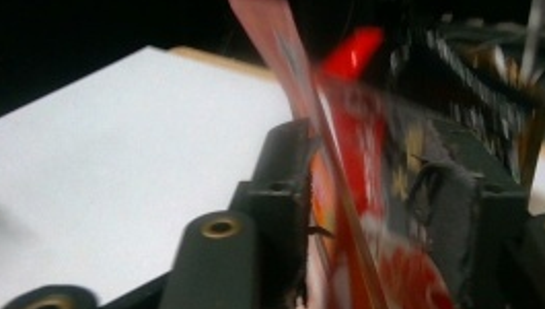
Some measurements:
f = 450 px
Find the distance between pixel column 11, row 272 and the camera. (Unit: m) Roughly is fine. approximately 0.44 m
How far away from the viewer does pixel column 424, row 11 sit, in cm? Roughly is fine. approximately 171 cm
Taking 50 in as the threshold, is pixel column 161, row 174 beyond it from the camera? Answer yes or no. no
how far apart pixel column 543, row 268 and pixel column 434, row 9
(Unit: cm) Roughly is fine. approximately 246 cm
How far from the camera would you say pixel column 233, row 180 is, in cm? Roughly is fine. approximately 49 cm
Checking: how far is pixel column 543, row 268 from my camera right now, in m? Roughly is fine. approximately 0.06 m
